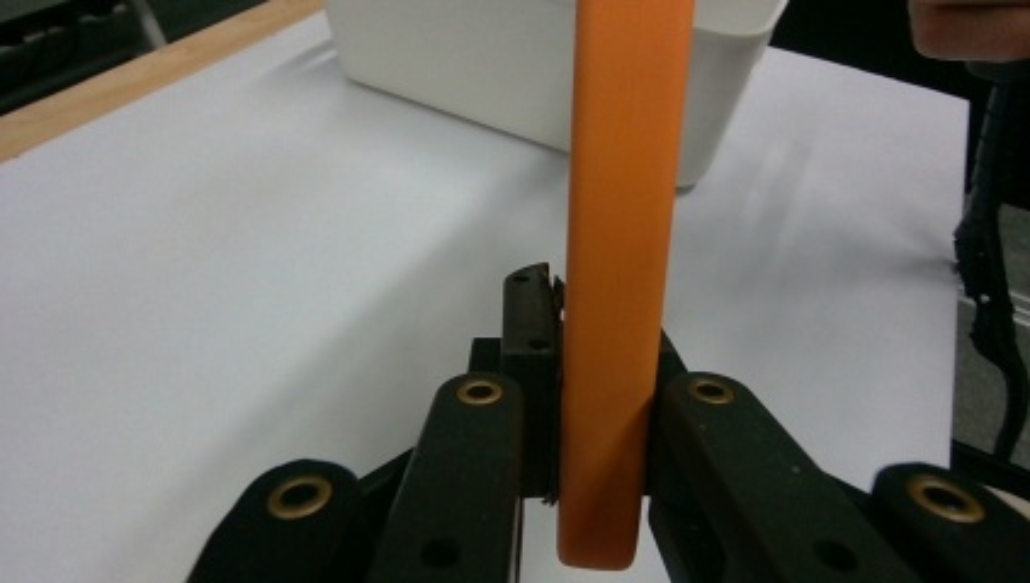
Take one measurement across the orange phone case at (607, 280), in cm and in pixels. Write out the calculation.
Physical span ≈ 1.4 cm
Opposite edges: (566, 277), (665, 286)
Span in pixels = √((665 − 566)² + (286 − 277)²) = 99 px
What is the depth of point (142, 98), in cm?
36.3
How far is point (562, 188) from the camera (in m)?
0.31
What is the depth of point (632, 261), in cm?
7.2
